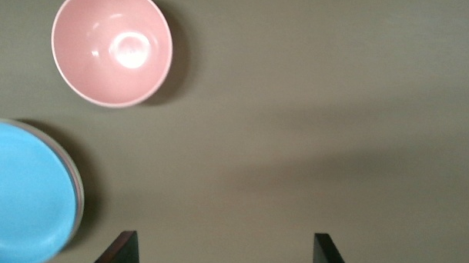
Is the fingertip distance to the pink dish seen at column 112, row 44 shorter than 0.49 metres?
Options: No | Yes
Yes
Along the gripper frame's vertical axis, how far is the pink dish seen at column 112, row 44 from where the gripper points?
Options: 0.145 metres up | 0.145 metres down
0.145 metres up
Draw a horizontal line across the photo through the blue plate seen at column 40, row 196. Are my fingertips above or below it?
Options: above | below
below
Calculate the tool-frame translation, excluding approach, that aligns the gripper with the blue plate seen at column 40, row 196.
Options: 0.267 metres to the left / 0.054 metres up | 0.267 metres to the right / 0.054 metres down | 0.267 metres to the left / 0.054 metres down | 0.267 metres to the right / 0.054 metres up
0.267 metres to the left / 0.054 metres down
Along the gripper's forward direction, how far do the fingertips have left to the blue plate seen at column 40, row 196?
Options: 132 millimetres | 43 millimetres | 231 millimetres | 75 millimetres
231 millimetres
